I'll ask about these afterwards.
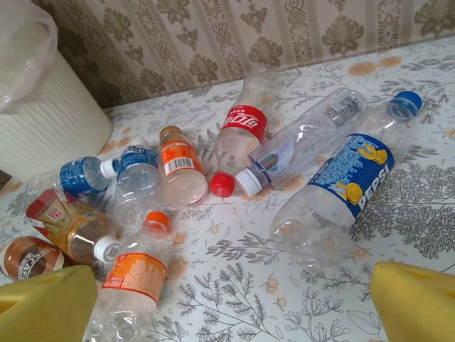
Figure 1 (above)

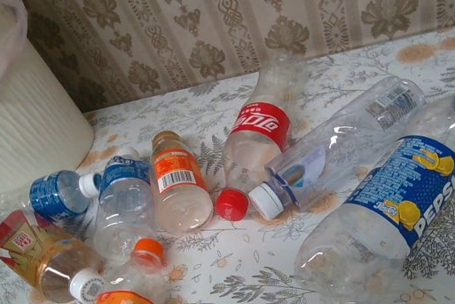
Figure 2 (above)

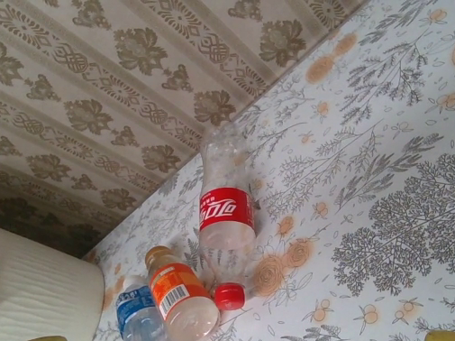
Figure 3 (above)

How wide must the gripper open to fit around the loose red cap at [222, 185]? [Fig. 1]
30 millimetres.
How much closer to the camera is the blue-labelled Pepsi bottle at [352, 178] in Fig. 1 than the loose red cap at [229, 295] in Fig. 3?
89 millimetres.
